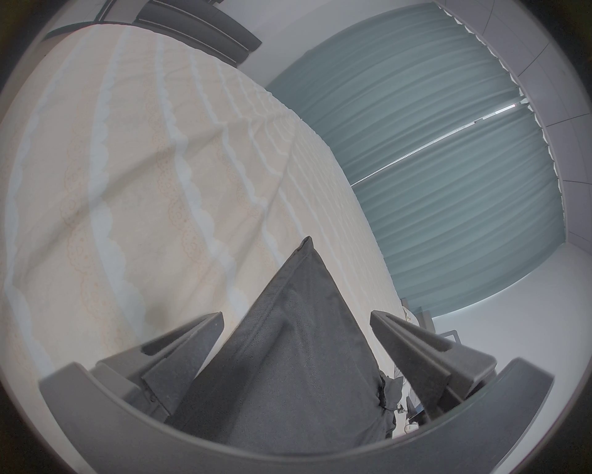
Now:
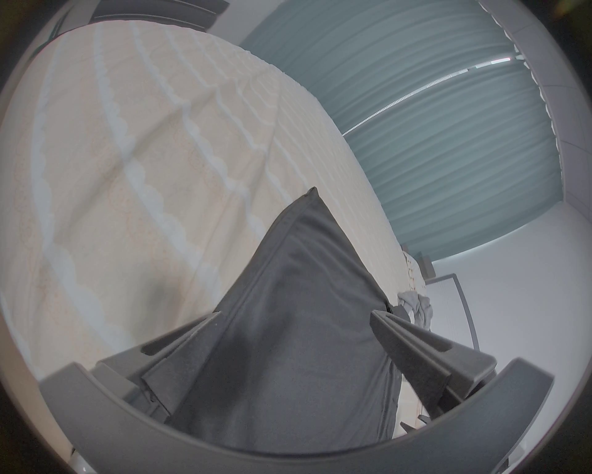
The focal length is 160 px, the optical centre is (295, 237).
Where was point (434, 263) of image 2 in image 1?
[434, 319]
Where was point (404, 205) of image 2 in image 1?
[406, 258]
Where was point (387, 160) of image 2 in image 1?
[392, 213]
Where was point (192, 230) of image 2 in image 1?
[155, 307]
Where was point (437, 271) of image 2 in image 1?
[437, 327]
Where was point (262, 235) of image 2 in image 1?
[243, 313]
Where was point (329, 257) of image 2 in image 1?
[322, 334]
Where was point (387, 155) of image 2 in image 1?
[393, 208]
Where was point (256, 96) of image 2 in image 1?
[268, 141]
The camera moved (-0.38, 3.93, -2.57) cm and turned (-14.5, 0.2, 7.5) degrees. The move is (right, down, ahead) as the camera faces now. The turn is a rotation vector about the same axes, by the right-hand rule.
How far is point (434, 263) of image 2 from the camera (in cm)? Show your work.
Match in image 1: (434, 319)
Lens distortion: too large to triangulate
Depth by eye ~ 161.5 cm
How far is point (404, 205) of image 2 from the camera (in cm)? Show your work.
Match in image 1: (406, 258)
Lens distortion: too large to triangulate
Depth by eye ~ 140.3 cm
